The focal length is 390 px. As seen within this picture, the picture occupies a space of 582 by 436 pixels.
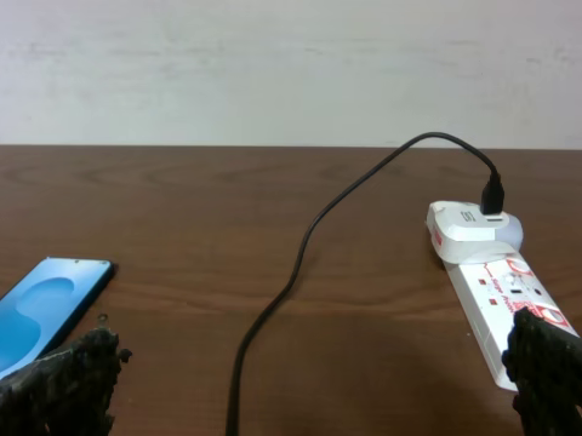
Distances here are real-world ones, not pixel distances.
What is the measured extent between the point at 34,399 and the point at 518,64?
61.9 cm

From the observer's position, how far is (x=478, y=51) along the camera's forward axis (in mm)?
514

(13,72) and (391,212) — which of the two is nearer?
(391,212)

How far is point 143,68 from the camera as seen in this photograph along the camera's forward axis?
1.846ft

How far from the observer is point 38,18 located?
0.538 meters

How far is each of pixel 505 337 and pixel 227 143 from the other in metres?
0.469

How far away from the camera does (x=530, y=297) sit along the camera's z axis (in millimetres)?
291

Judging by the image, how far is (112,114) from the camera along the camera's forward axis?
0.603 metres

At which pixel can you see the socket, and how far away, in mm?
(497, 273), 313 mm

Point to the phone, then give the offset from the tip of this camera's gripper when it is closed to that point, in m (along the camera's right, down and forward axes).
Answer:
(18, 321), offset (-0.212, 0.046, 0.211)

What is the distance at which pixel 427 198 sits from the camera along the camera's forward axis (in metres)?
0.471

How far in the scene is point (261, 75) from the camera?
0.554m

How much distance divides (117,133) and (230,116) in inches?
7.34

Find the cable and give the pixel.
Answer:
(283,294)

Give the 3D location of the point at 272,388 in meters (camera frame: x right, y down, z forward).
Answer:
(-0.012, 0.114, 0.263)

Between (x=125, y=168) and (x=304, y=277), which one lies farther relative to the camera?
(x=125, y=168)

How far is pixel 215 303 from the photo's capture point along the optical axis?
33.1 centimetres

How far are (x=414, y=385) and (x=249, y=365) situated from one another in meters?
0.114

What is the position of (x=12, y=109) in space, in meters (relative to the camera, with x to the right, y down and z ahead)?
(-0.430, -0.168, 0.612)

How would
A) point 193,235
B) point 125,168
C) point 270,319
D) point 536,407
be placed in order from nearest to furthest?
point 536,407
point 270,319
point 193,235
point 125,168
